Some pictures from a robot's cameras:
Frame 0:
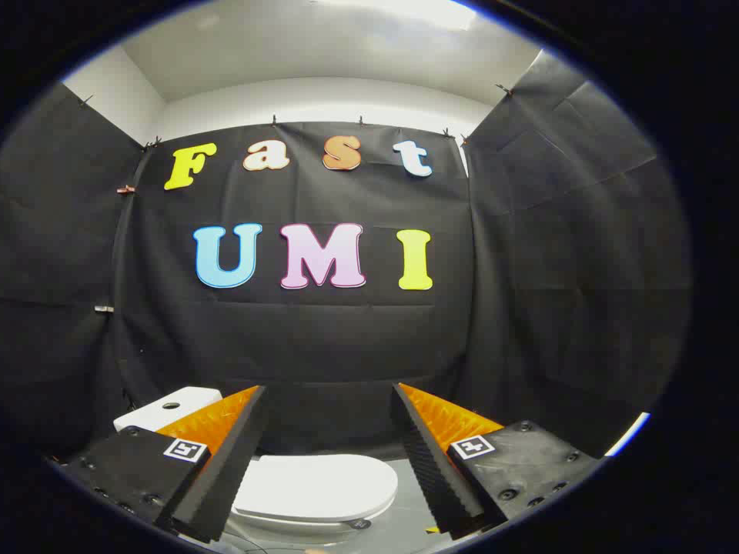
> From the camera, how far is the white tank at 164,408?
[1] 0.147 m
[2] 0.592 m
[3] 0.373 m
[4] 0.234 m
3
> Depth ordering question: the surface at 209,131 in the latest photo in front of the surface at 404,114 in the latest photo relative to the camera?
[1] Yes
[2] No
1
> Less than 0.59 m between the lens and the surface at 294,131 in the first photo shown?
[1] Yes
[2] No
2
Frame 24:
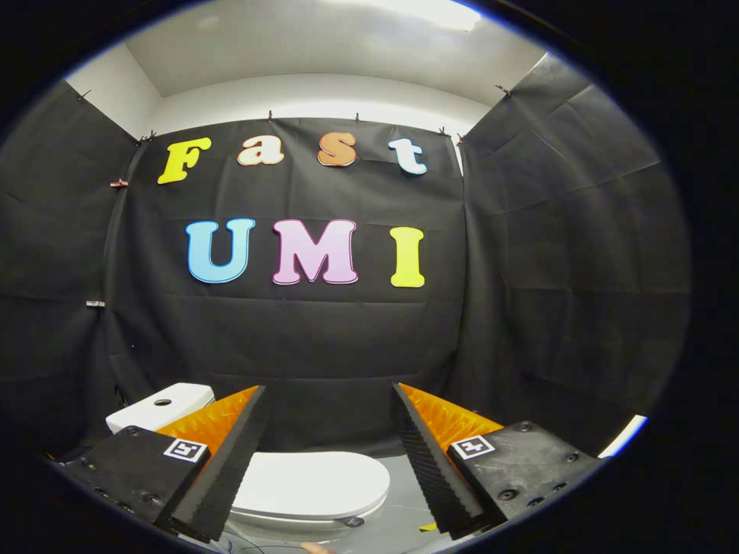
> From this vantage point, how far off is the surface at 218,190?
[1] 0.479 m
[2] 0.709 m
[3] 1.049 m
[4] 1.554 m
3
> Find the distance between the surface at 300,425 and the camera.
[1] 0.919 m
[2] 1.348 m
1
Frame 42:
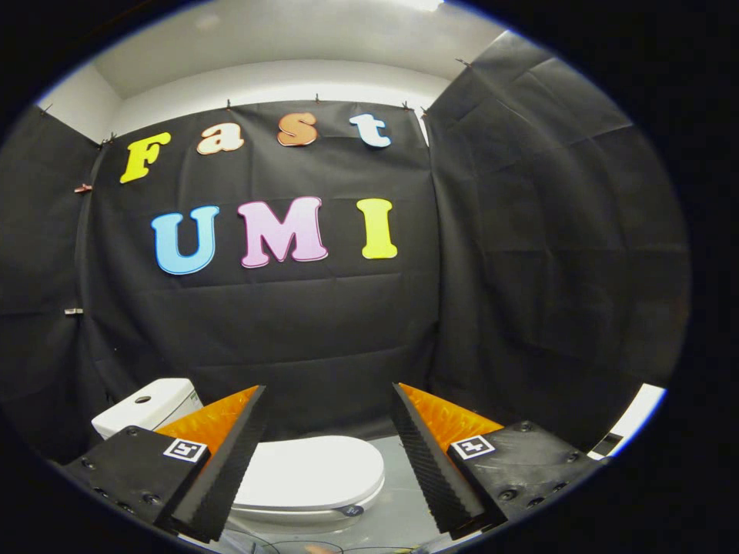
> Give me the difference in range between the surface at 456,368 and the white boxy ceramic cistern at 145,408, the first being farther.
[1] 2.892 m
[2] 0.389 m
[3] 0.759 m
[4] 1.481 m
3
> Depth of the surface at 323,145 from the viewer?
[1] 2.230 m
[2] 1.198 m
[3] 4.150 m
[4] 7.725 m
2
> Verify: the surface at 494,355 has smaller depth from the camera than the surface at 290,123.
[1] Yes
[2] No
1
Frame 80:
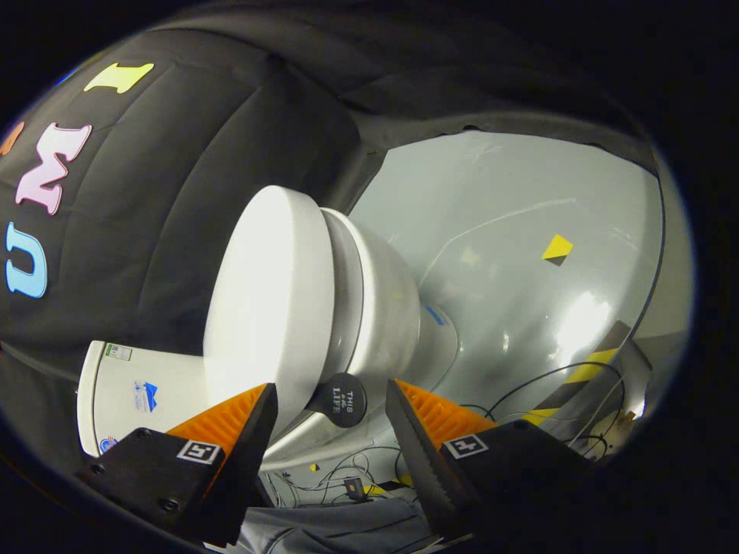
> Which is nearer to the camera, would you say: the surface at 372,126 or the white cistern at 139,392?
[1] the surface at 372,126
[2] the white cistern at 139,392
2
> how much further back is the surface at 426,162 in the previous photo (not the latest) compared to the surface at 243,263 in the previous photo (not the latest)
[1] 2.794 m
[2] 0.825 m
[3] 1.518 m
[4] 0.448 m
4
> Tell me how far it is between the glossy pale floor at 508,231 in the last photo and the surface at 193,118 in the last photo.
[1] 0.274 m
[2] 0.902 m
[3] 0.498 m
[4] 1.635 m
2
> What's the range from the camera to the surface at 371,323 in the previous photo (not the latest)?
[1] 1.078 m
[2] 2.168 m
1
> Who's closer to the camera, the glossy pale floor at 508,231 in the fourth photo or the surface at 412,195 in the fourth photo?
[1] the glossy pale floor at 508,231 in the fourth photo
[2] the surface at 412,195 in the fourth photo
1
